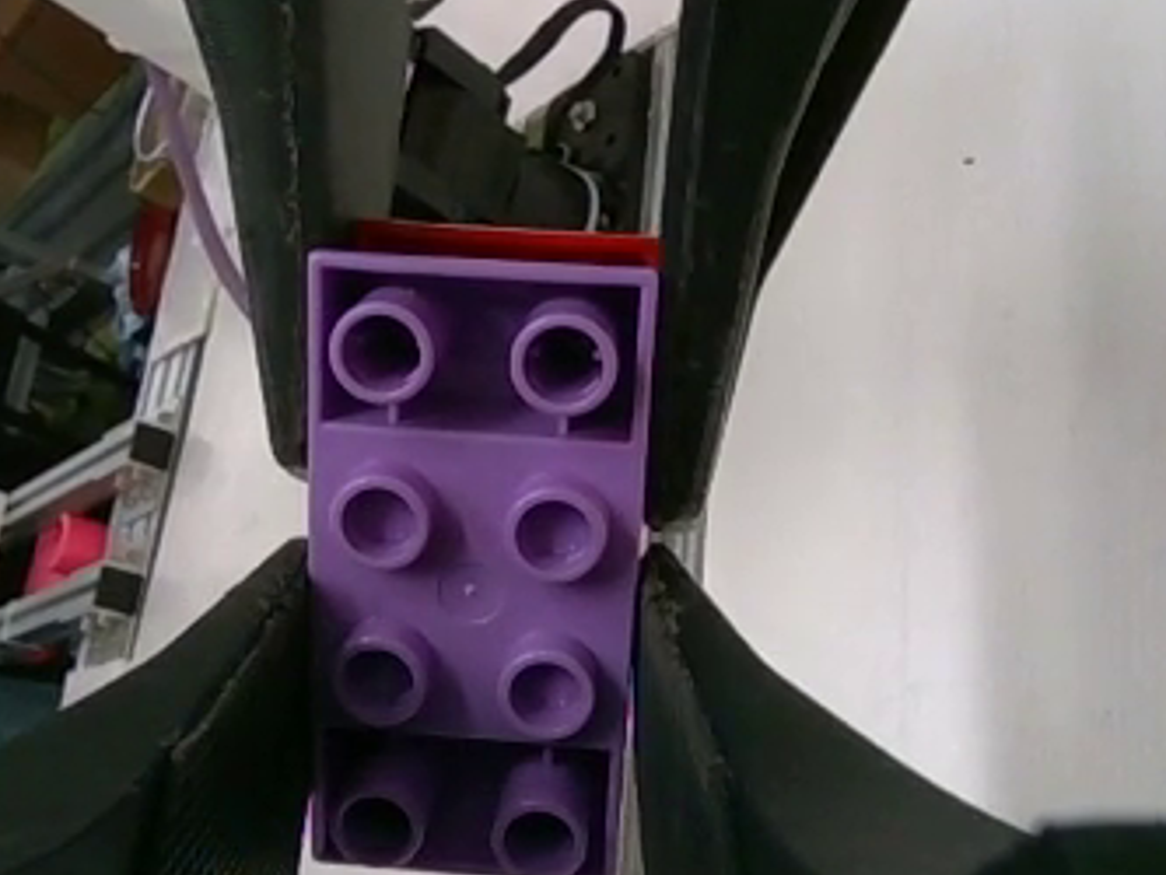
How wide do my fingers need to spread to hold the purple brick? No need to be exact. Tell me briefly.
The purple brick measures 3 cm across.
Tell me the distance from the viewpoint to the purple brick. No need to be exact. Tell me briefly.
The camera sees the purple brick at a depth of 13 cm.
